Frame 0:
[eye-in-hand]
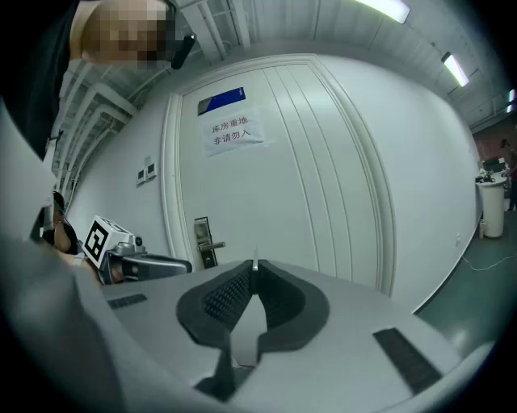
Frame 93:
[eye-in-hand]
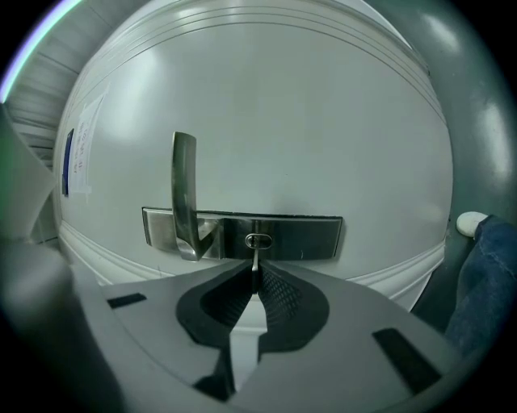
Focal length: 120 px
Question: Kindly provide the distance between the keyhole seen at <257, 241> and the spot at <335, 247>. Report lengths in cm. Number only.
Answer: 12.2

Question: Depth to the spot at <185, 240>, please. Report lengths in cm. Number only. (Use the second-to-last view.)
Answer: 55.1

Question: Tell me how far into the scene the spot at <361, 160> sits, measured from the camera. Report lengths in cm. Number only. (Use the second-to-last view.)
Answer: 44.1

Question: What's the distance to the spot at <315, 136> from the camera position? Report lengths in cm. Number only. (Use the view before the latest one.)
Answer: 48.2

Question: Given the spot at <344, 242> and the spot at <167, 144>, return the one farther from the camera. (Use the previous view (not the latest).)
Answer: spot at <167, 144>

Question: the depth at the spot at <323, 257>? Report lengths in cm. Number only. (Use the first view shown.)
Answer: 45.9

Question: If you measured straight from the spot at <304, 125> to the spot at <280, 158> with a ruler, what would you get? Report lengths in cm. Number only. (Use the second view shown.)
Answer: 6.1

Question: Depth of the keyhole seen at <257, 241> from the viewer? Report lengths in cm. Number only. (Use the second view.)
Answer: 15.8

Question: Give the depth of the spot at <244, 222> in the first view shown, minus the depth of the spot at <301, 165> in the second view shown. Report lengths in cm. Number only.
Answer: 36.3

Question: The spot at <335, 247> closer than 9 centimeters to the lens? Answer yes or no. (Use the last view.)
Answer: no

